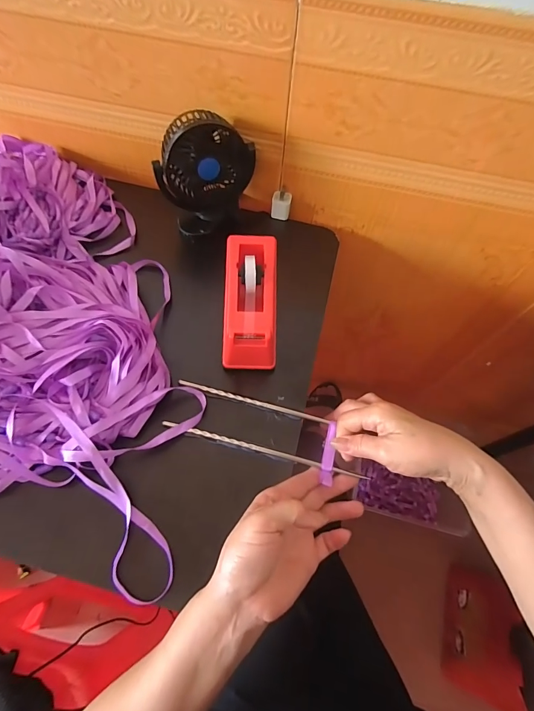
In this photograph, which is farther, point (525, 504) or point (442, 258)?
point (442, 258)

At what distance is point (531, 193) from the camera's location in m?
0.471

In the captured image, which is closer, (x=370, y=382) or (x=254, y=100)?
(x=254, y=100)

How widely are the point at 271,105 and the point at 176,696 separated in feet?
1.926

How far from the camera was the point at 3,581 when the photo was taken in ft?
3.260

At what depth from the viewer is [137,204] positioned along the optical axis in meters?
0.550

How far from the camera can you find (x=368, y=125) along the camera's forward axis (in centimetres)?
42.9

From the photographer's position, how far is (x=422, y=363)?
0.896m

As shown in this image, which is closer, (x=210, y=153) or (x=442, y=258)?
(x=210, y=153)

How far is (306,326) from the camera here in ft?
1.501

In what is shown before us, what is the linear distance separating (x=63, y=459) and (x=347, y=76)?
1.625ft

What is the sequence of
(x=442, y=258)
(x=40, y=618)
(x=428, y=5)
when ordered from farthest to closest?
(x=40, y=618)
(x=442, y=258)
(x=428, y=5)

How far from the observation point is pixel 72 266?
43.9cm

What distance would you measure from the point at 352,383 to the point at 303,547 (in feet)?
2.346

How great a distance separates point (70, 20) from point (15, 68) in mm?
122

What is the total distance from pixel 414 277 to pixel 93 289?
519 mm

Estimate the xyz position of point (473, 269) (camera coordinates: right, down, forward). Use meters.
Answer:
(0.336, -0.140, 0.593)

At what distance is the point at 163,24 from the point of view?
388 millimetres

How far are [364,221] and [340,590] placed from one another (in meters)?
0.514

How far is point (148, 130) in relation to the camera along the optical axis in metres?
0.494

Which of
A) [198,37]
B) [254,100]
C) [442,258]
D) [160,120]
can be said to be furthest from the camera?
[442,258]

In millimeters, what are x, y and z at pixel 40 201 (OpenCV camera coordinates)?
(-305, -208, 485)

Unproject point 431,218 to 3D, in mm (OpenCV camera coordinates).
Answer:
(238, -200, 528)
